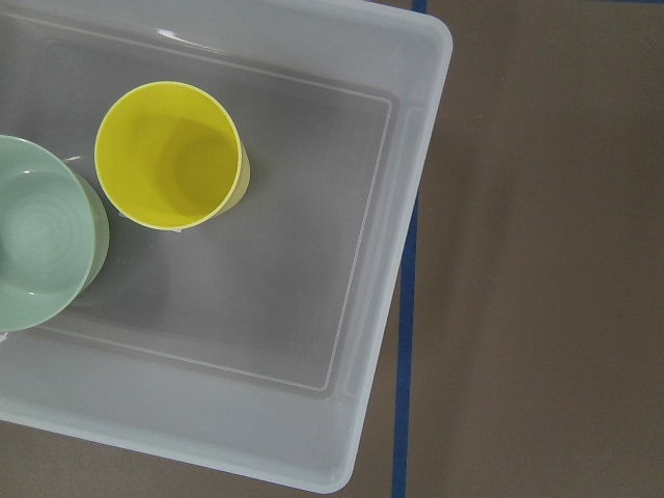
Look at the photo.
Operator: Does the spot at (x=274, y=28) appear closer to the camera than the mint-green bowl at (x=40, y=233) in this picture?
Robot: Yes
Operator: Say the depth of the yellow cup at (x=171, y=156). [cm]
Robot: Maybe 32.3 centimeters.
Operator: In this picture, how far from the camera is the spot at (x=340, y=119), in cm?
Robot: It's 33.2 centimeters away.
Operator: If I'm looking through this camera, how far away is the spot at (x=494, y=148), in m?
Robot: Roughly 0.332 meters.
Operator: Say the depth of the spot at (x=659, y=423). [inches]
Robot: It's 13.4 inches away.
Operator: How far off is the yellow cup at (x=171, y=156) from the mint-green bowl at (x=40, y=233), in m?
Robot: It's about 0.112 meters.
